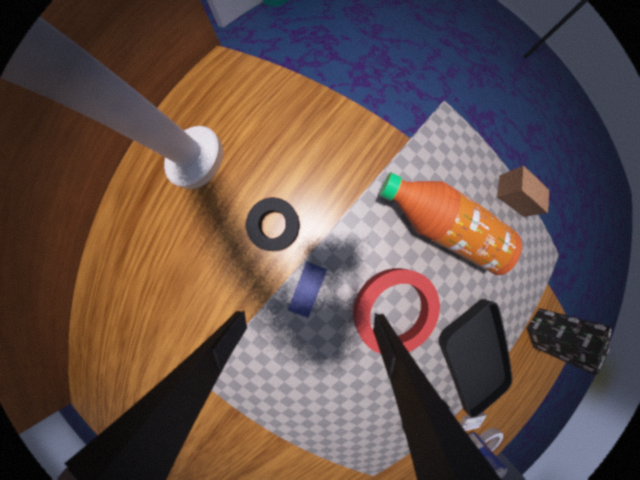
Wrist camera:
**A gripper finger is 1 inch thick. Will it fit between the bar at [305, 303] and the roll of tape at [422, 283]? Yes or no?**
Yes

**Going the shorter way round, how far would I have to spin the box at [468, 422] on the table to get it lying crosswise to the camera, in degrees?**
Approx. 14°

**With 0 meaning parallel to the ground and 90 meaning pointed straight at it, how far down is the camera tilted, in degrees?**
Approx. 88°

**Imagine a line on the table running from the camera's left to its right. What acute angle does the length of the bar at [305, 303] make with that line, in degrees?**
Approx. 69°

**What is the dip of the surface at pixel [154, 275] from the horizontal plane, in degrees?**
Approx. 0°

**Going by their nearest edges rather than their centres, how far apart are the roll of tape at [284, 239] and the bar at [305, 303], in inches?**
Approx. 1 inch

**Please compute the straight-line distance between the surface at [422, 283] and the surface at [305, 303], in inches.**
Approx. 6 inches

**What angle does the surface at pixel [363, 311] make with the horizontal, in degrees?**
Approx. 1°

